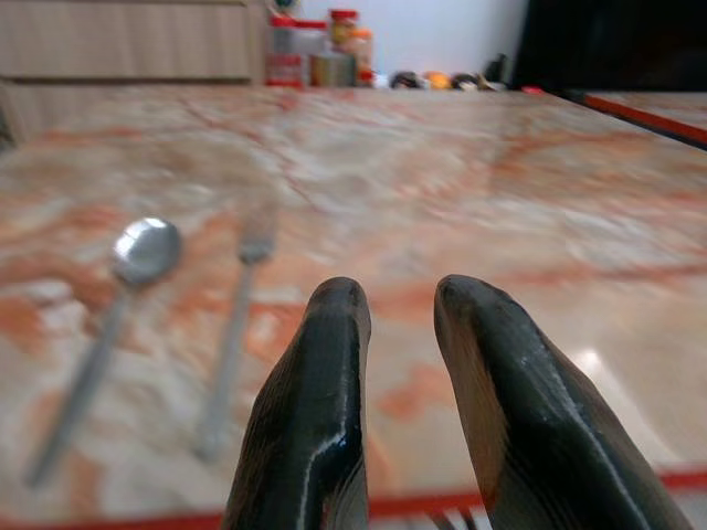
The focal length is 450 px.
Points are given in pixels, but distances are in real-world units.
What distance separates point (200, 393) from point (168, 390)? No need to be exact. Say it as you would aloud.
Fifteen millimetres
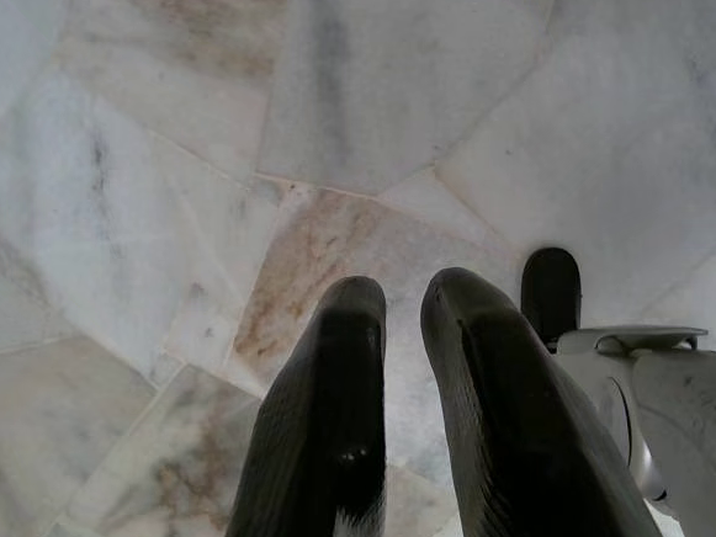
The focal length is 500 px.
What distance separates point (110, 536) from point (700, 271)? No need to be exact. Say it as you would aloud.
Nine hundred twenty-two millimetres
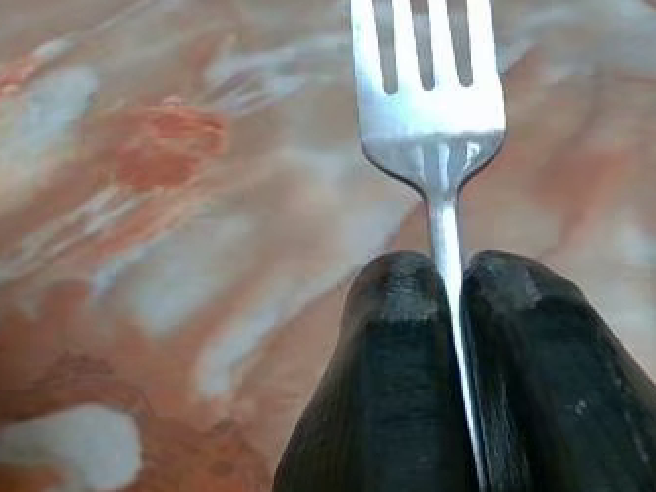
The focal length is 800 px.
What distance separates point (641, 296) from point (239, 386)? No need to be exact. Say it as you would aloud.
Ninety-two millimetres
